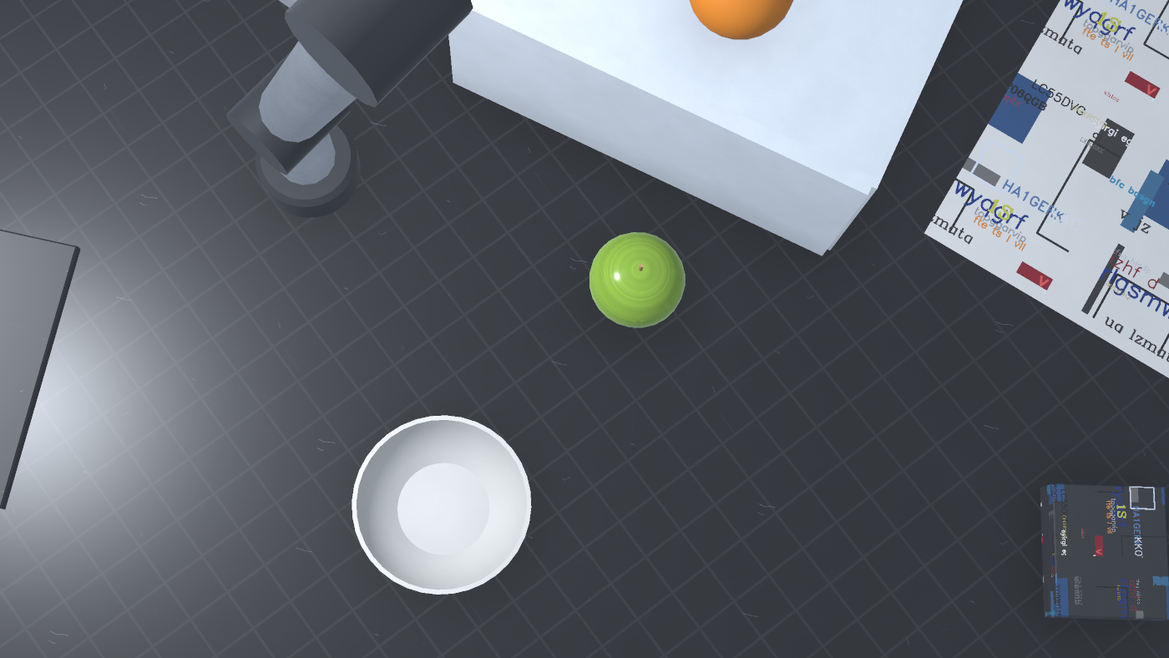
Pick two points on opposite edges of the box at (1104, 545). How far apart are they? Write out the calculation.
Actual size ≈ 8.9 cm
Edge pixels: (1104, 485), (1104, 619)
Size in pixels = 619 - 485 = 134 px
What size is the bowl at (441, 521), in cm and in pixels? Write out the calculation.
Actual size ≈ 11.7 cm
Edge pixels: (441, 416), (441, 594)
Size in pixels = 594 - 416 = 178 px
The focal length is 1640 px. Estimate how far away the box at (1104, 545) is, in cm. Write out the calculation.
Distance from the camera = focal length · actual size / size in pixels = 1640 · 8.9 / 134 = 108.9 cm
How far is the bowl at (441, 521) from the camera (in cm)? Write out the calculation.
Distance from the camera = focal length · actual size / size in pixels = 1640 · 11.7 / 178 = 107.8 cm
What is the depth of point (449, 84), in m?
1.18
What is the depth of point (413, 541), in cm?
110.4
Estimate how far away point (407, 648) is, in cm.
109.3
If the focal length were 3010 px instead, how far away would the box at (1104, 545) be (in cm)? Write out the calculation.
Distance from the camera = focal length · actual size / size in pixels = 3010 · 8.9 / 134 = 199.9 cm
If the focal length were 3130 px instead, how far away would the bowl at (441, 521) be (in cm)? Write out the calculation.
Distance from the camera = focal length · actual size / size in pixels = 3130 · 11.7 / 178 = 205.7 cm
